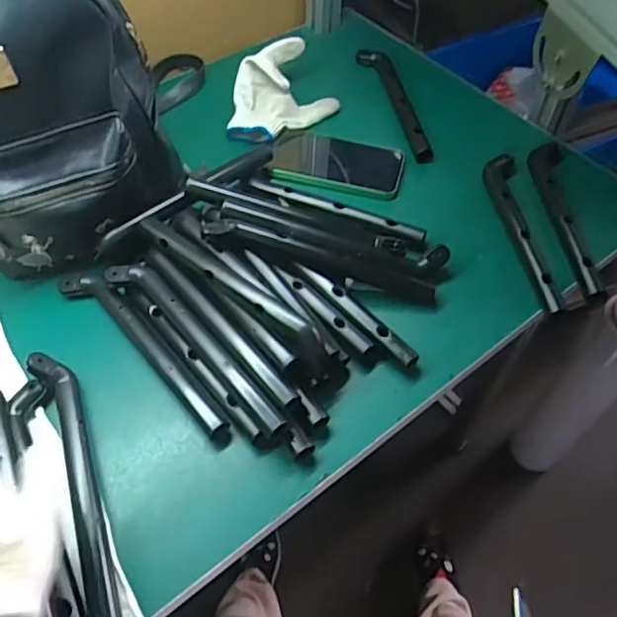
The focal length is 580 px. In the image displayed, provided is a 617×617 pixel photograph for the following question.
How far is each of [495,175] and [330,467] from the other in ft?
1.333

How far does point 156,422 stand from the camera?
533mm

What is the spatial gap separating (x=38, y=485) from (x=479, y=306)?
442 mm

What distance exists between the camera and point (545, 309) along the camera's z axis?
597 millimetres

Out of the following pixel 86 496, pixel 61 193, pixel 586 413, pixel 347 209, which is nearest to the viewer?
pixel 86 496

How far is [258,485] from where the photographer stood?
503 mm

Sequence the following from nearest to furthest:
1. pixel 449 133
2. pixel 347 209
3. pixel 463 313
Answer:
pixel 463 313 → pixel 347 209 → pixel 449 133

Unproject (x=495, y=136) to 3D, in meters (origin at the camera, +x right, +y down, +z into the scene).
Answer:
(0.247, -0.226, 0.763)

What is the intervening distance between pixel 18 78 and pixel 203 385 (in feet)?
0.978

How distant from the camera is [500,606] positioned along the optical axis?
4.280ft

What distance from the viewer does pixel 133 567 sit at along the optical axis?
0.461m

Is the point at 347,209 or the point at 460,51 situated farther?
the point at 460,51

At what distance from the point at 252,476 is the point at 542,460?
0.974 metres

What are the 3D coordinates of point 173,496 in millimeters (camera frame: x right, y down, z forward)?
(-115, 161, 495)

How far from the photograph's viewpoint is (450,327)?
0.594 metres

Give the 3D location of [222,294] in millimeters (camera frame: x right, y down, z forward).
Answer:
(-82, -14, 557)

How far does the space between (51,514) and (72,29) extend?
372 millimetres

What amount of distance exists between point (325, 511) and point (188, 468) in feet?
2.478

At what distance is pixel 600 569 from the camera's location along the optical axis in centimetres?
121.5

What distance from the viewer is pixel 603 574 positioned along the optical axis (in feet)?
3.988

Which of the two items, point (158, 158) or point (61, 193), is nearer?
point (61, 193)

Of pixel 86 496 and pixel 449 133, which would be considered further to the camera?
pixel 449 133

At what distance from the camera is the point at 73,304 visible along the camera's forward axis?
60.9 centimetres
